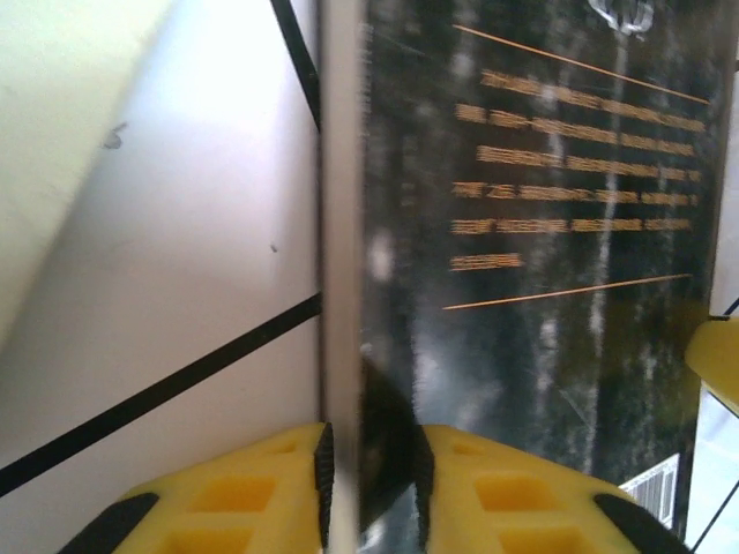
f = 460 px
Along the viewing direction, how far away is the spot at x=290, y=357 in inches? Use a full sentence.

From where the picture was taken, the spot at x=290, y=357 is about 3.6 in away.

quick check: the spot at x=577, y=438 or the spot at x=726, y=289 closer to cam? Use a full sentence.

Between the spot at x=577, y=438 and the spot at x=726, y=289, the one closer to the camera is the spot at x=577, y=438.

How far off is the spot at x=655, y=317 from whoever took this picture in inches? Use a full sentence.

Looking through the camera, the spot at x=655, y=317 is about 5.2 in away.

